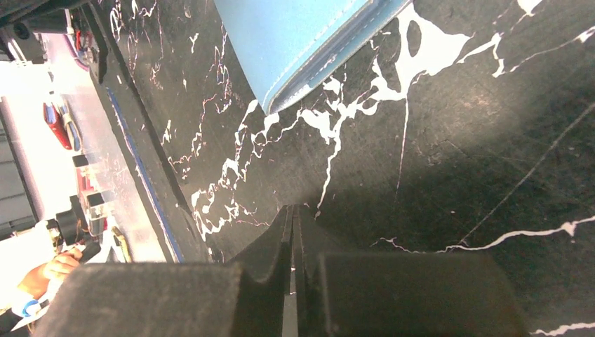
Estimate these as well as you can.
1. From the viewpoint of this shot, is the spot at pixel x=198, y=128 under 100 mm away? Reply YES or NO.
NO
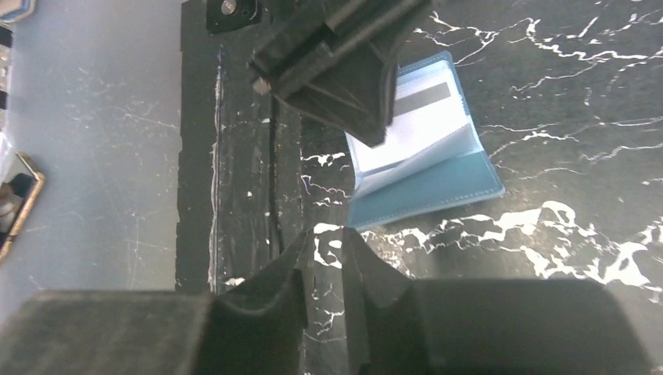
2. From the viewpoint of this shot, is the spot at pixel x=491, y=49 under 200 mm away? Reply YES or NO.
NO
